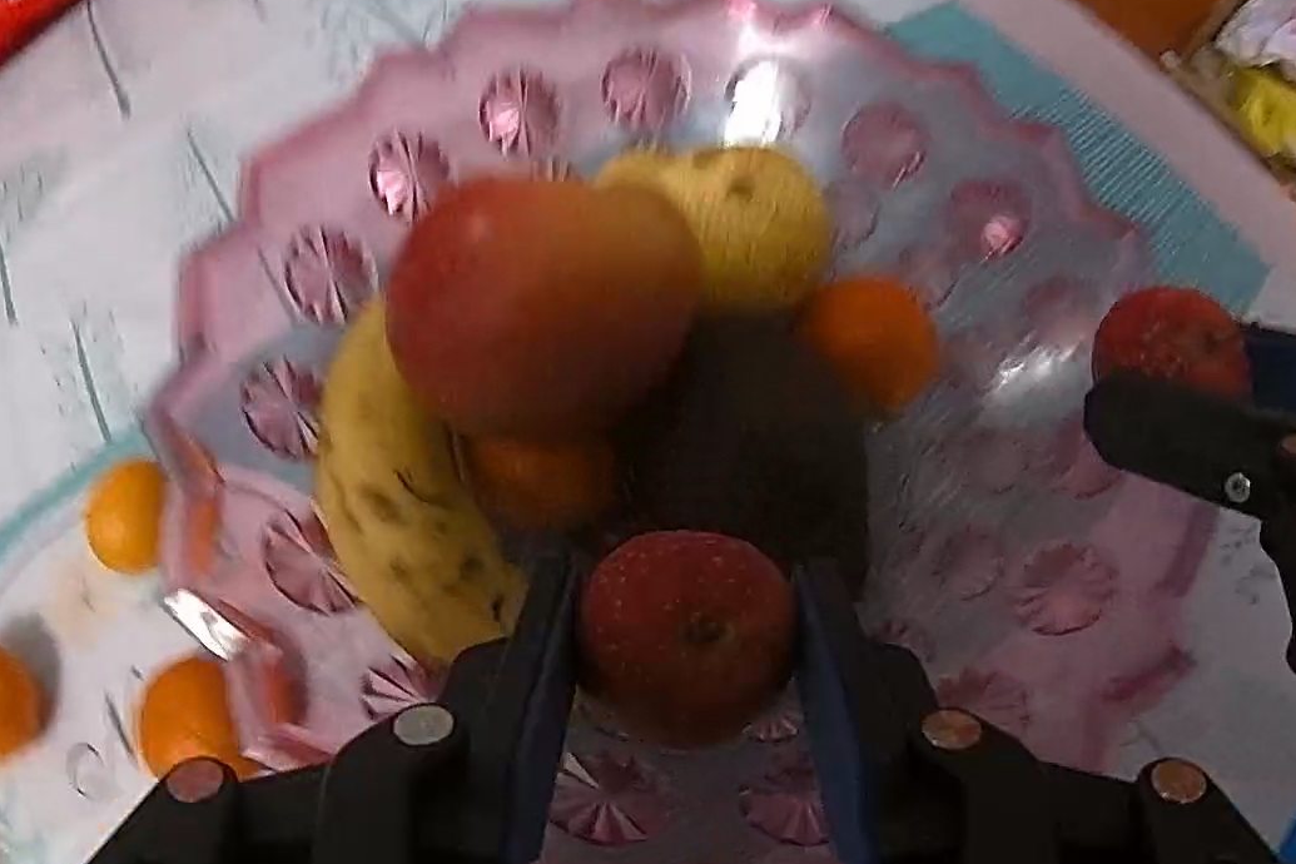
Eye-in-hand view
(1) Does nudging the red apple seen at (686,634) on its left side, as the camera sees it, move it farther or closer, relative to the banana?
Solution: farther
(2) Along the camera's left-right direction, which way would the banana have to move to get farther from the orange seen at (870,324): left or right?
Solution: left
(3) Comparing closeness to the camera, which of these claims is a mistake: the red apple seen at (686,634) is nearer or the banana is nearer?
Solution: the banana is nearer
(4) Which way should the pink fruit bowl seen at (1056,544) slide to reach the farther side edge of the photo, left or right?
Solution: left
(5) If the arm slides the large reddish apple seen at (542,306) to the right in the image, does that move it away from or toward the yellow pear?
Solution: toward
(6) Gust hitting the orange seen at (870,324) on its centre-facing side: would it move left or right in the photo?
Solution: right
